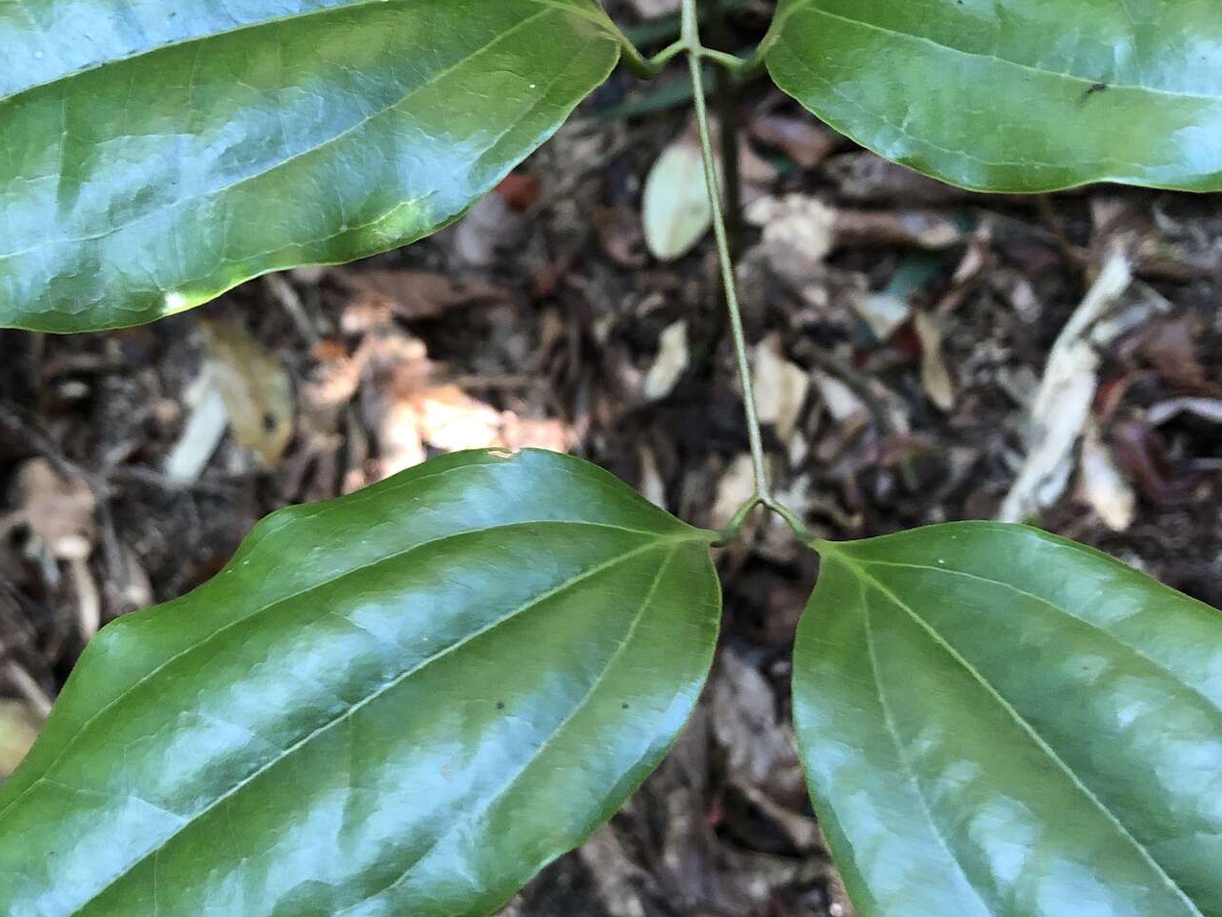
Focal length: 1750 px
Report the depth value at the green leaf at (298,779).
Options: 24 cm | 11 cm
24 cm
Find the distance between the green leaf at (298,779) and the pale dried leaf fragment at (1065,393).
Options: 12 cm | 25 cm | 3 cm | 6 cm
25 cm
